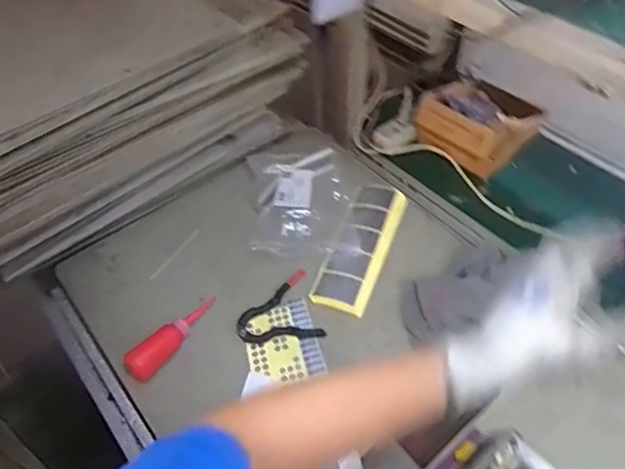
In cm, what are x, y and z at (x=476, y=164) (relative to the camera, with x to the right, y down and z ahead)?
(32.2, -13.8, 103.1)

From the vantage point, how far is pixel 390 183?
1.015m

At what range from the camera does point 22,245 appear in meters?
0.855

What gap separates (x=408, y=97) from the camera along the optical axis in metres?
1.111

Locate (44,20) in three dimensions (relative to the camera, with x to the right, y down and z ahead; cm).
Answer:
(-52.5, -41.9, 102.9)

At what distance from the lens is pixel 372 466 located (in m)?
0.717

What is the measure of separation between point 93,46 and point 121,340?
1.992 ft

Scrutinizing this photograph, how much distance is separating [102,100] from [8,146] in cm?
14.0

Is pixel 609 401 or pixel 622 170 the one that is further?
pixel 622 170

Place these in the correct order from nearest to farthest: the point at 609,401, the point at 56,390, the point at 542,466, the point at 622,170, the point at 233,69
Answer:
the point at 542,466 → the point at 609,401 → the point at 233,69 → the point at 622,170 → the point at 56,390

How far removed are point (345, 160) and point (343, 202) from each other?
0.358 ft

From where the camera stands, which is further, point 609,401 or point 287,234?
point 287,234

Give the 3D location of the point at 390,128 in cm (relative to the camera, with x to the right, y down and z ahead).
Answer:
(15.8, -21.6, 106.6)

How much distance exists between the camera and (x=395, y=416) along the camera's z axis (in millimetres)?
386

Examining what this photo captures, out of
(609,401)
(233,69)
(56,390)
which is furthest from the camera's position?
(56,390)

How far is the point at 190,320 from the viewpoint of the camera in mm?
836

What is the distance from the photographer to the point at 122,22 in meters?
1.082

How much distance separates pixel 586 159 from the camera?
1.051 meters

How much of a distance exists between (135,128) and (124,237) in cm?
22.5

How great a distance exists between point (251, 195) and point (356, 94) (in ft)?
0.956

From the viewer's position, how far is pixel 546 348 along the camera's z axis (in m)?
0.377

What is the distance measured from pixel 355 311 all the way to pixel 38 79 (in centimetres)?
79.9
